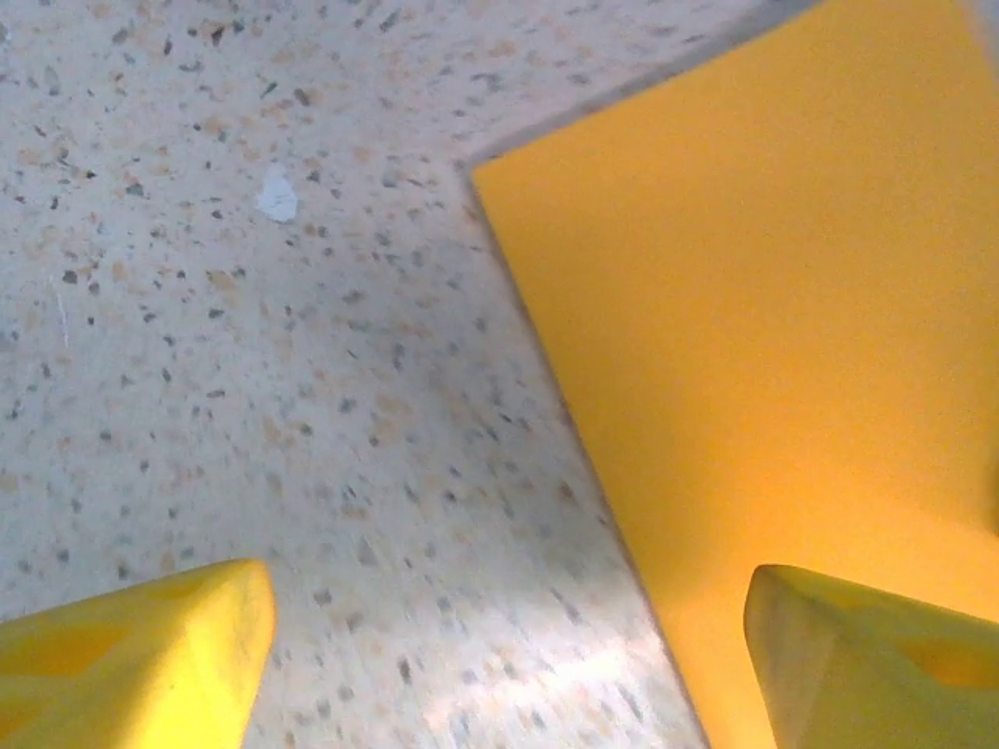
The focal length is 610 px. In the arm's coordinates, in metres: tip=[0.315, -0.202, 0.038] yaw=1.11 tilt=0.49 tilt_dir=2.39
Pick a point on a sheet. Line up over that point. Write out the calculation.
Sheet: pixel (767, 312)
Spot straight below the gripper: (487, 545)
Gap right in the picture ≈ 0.058 m
Gap up in the picture ≈ 0.047 m
Picture right, in the arm's axes = (cos(yaw), sin(yaw)) = (cos(1.11), sin(1.11)) = (0.445, 0.896)
Picture up, in the arm's axes = (-sin(yaw), cos(yaw)) = (-0.896, 0.445)
Move = gap right * picture right + gap up * picture up = 0.058 * (0.445, 0.896) + 0.047 * (-0.896, 0.445) = (-0.016, 0.073) m
Goal = tip + move = (0.315, -0.202) + (-0.016, 0.073) = (0.299, -0.129) m
Length of the move = sqrt((-0.016)^2 + 0.073^2) = 0.075 m
Lined up before moving (within 0.02 m)? 0.075 >= 0.02, so no
